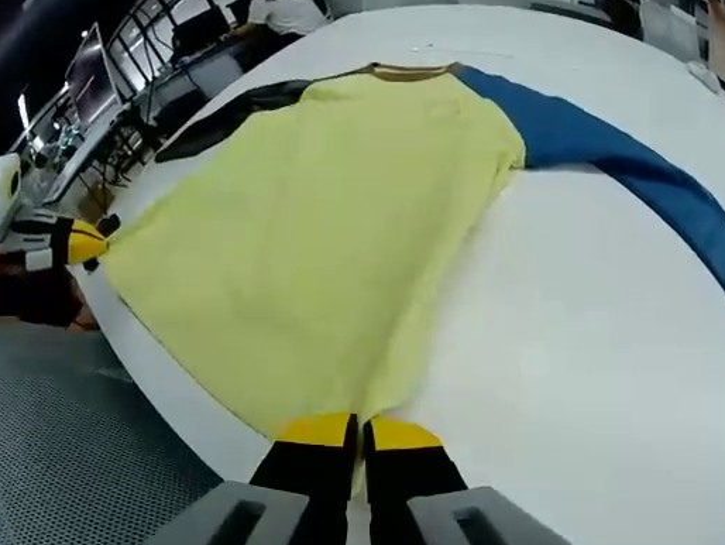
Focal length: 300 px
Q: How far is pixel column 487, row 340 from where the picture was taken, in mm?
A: 140 mm
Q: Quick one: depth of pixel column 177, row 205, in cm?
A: 27.5 cm
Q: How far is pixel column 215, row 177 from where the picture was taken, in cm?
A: 28.7 cm
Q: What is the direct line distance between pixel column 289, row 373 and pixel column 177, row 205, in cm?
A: 24.0 cm
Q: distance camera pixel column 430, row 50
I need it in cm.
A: 37.6 cm
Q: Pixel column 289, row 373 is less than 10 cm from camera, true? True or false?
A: false
